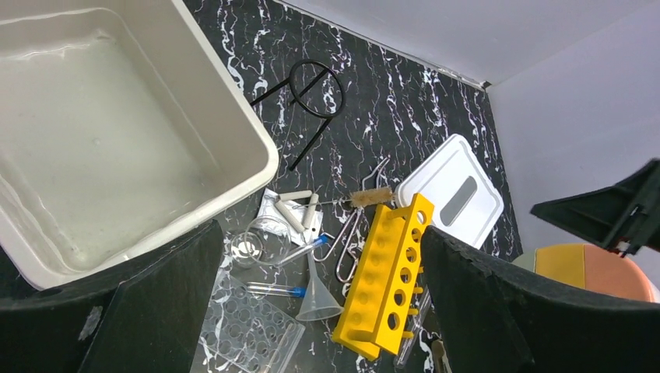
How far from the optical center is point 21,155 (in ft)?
1.100

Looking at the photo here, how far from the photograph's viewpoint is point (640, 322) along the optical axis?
4.6 centimetres

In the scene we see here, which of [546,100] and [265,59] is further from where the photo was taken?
[546,100]

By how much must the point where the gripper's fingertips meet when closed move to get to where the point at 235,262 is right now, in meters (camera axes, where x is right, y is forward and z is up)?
(-0.110, 0.278, -0.075)

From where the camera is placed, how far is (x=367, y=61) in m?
0.682

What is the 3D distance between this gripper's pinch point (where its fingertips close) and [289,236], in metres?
0.331

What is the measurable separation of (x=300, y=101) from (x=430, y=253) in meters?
0.445

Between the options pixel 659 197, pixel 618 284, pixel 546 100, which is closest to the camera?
pixel 659 197

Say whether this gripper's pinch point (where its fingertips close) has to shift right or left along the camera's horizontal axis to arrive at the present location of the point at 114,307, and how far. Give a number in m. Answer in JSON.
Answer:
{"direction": "left", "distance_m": 0.045}

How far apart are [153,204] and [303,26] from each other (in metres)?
0.417

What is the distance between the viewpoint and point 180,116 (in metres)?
0.411

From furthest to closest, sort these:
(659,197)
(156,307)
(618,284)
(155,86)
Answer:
(618,284)
(155,86)
(659,197)
(156,307)

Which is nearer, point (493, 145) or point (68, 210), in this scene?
point (68, 210)

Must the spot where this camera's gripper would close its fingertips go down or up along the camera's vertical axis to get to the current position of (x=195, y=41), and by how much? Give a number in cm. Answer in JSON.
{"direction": "up", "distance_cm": 16.1}

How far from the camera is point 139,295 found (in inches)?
3.33

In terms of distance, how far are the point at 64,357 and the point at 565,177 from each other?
940mm

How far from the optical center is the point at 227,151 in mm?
377

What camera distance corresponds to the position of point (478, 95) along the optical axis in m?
0.894

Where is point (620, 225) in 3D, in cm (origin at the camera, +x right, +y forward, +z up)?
(29.5, 33.0, -3.6)

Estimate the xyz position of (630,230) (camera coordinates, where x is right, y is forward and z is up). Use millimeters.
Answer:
(301, 327, -40)

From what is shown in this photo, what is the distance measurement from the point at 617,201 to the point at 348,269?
336 millimetres

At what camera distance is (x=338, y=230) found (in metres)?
0.526

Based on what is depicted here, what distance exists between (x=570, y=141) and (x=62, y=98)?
3.136ft

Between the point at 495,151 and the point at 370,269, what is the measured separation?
555 mm

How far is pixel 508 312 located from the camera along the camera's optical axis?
7.8 cm

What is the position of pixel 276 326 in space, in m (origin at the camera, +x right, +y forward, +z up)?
(-0.060, 0.424, -0.173)

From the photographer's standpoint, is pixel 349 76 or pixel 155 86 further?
pixel 349 76
